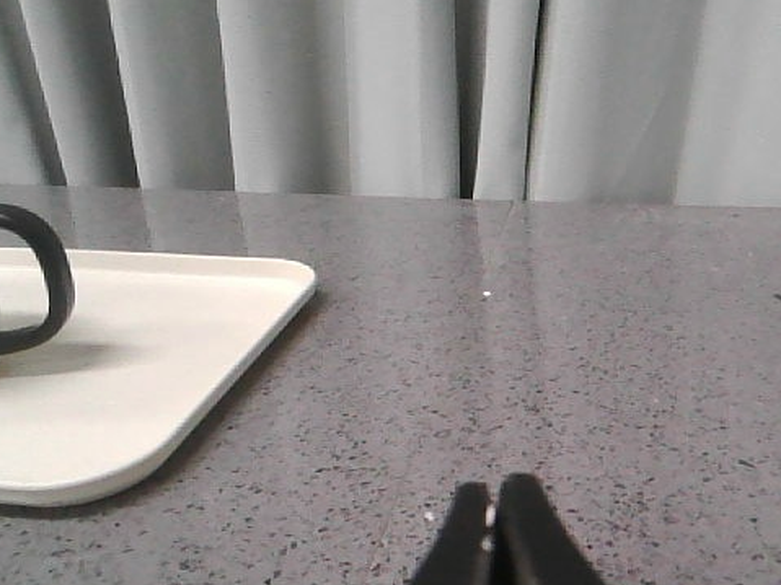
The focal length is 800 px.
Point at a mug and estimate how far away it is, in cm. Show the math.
Location: (59, 282)
Edge pixels: (24, 209), (24, 349)
Span in the image = 349 - 209 = 140 px
True span ≈ 6.2 cm
Distance = focal length · true span / span in the image = 800 · 6.2 / 140 = 35.4 cm
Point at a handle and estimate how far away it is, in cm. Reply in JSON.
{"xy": [18, 220], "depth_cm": 32.6}
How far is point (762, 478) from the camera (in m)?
0.287
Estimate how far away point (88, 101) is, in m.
0.672
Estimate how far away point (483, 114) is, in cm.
61.7
